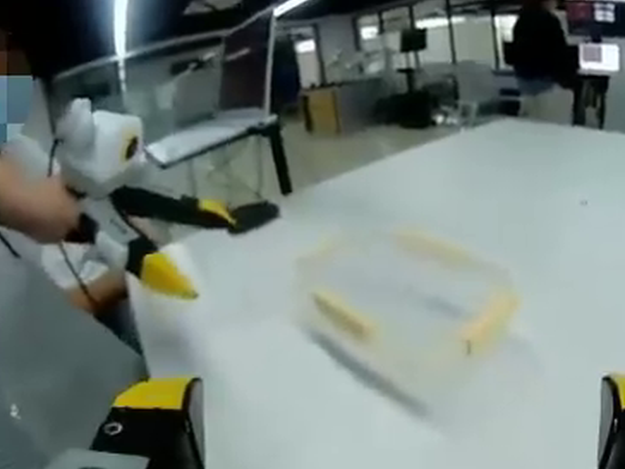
**Given the container at (407,291) and point (591,194), return the one farther from the camera.**
Point (591,194).

**From point (421,306), how far is the container at (407,291)? Roughly is fine. Don't use digits.**
Thirty-two millimetres.

**Give me the depth of point (421,306). Roughly is fine. Don't use digits.**
Three hundred forty-four millimetres.

**What is the range offset of point (303,64) behind point (557,127)? Roughly is fine. Don't use digits.**
Four thousand one hundred seventy-one millimetres.

